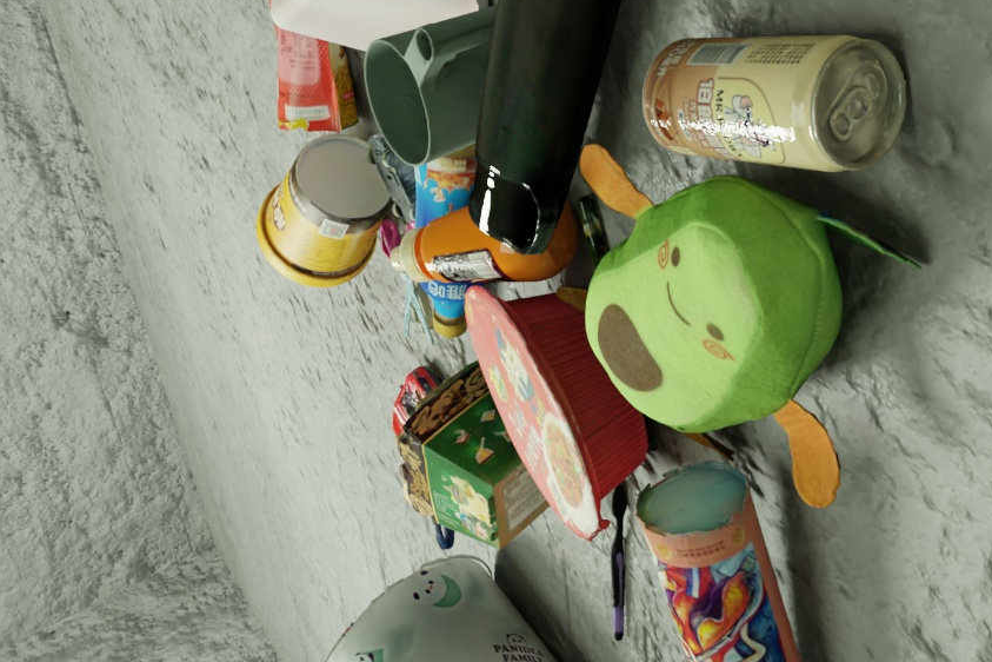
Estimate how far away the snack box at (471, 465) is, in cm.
92.2
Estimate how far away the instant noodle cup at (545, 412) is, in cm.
75.8
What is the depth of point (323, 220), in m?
0.963
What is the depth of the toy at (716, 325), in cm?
58.0
